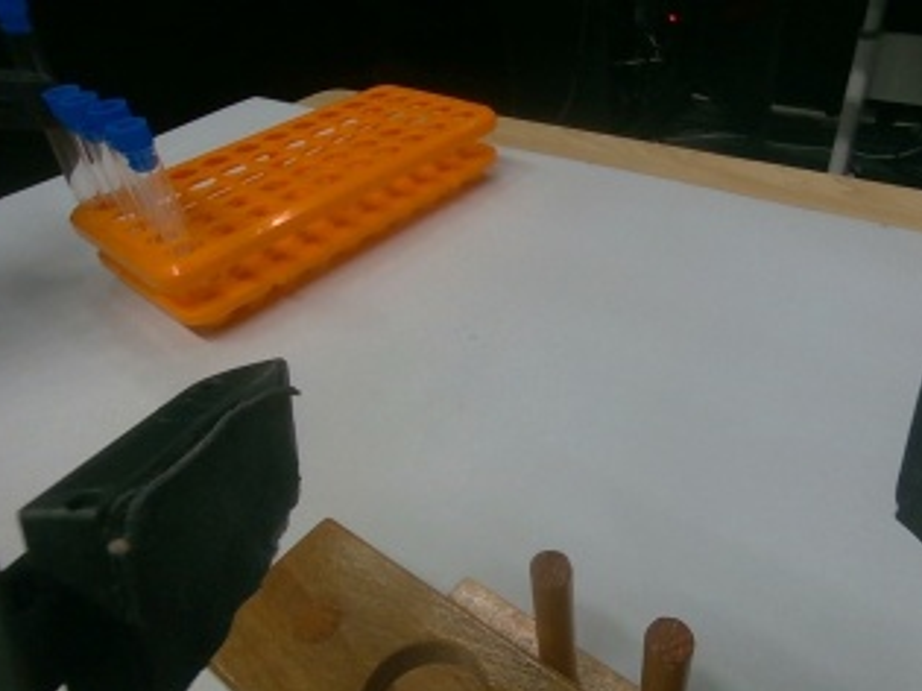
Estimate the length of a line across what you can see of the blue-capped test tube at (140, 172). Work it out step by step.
Real size ~ 5.9 cm
Edge pixels: (121, 122), (169, 244)
Apparent size = sqrt((169 - 121)**2 + (244 - 122)**2) = 131 px
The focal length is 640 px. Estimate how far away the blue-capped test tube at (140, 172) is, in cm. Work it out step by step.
Depth = focal length * real size / apparent size = 640 * 5.9 / 131 = 28.8 cm
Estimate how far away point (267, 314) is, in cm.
35.2
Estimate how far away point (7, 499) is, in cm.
26.3
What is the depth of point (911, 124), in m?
1.835
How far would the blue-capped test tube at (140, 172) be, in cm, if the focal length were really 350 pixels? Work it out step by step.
Depth = focal length * real size / apparent size = 350 * 5.9 / 131 = 15.8 cm
